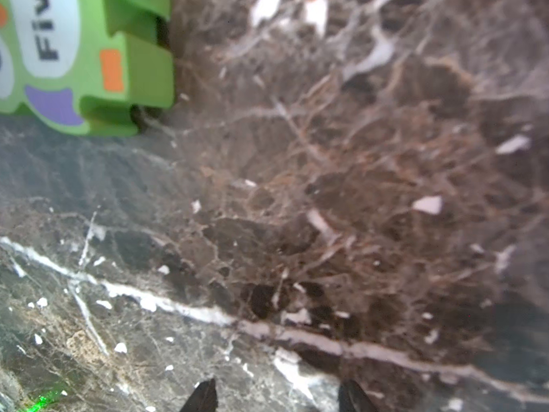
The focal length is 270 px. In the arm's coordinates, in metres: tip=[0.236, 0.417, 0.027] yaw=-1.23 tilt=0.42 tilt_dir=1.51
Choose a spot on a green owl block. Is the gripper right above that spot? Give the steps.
Green owl block: pixel (60, 62)
Where the gripper would land: (282, 374)
Offset right in the picture ≈ -0.056 m
Offset up in the picture ≈ 0.097 m
Picture right, in the arm's axes = (cos(yaw), sin(yaw)) = (cos(-1.23), sin(-1.23)) = (0.334, -0.942)
Picture up, in the arm's axes = (-sin(yaw), cos(yaw)) = (0.942, 0.334)
Move = offset right × picture right + offset up × picture up = -0.056 × (0.334, -0.942) + 0.097 × (0.942, 0.334) = (0.073, 0.085) m
Goal = tip + move = (0.236, 0.417) + (0.073, 0.085) = (0.309, 0.502) m
Distance to move = √(0.073² + 0.085²) = 0.112 m
Lined up (within 0.02 m)? 0.112 ≥ 0.02, so no
